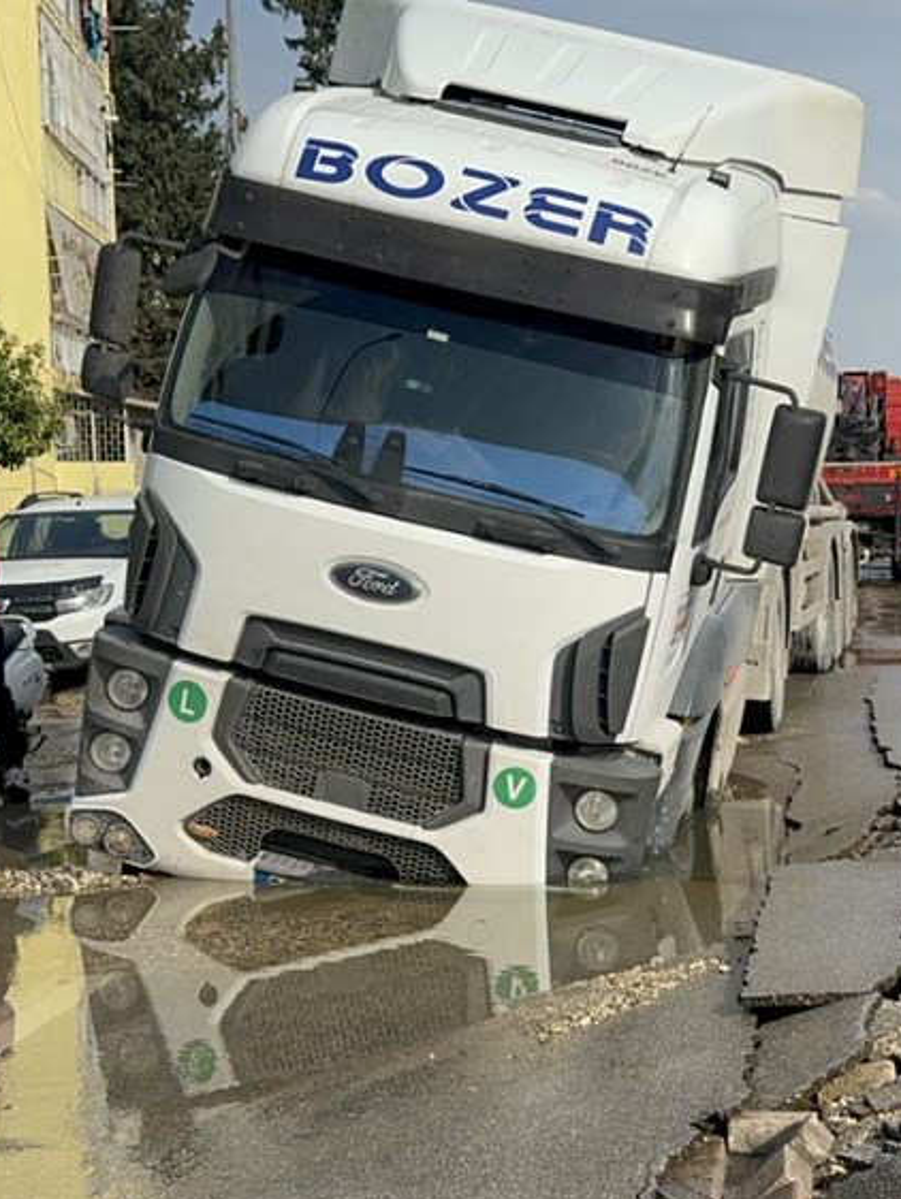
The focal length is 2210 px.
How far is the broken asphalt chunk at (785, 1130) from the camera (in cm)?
568.2
